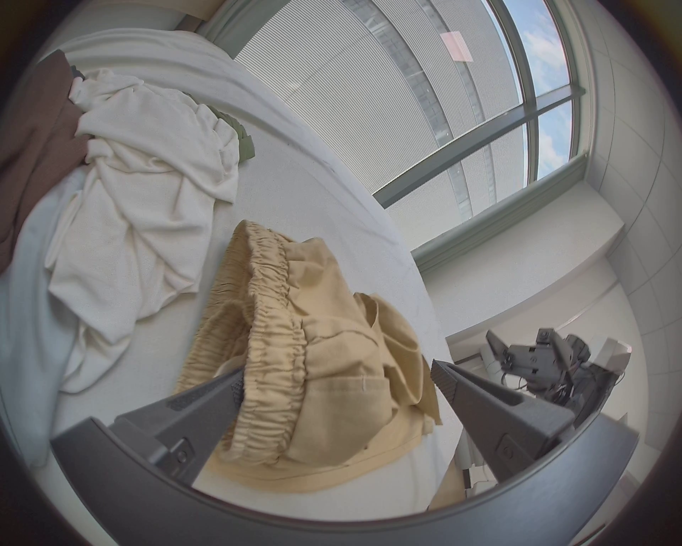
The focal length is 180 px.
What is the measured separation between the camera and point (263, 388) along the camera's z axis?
0.073 meters

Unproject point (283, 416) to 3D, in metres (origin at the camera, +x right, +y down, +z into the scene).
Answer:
(-0.027, 0.068, 0.072)

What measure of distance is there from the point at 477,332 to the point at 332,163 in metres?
2.303

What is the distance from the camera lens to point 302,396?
7.7cm

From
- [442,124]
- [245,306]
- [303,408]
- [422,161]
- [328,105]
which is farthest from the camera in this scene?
[422,161]

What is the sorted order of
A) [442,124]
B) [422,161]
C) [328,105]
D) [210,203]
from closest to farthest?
1. [210,203]
2. [328,105]
3. [442,124]
4. [422,161]

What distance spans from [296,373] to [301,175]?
40.5 centimetres

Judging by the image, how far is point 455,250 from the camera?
1715mm

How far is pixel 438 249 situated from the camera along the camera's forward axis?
66.38 inches

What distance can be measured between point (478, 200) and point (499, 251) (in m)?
0.585

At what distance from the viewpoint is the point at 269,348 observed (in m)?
0.082

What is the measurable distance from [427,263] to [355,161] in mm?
1250

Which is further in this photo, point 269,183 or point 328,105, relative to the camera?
point 328,105

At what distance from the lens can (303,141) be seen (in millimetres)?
525

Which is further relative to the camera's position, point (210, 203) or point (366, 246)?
point (366, 246)

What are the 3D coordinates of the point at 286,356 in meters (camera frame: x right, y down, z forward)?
(-0.026, 0.041, 0.084)

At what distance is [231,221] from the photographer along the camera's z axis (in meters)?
0.177

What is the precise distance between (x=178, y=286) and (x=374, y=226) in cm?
69.2

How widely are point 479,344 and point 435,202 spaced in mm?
1750

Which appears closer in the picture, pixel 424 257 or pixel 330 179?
pixel 330 179

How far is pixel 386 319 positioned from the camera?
0.247 meters

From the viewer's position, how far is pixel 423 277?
1.967 meters

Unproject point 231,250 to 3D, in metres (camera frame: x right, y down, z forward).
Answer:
(-0.094, -0.020, 0.145)
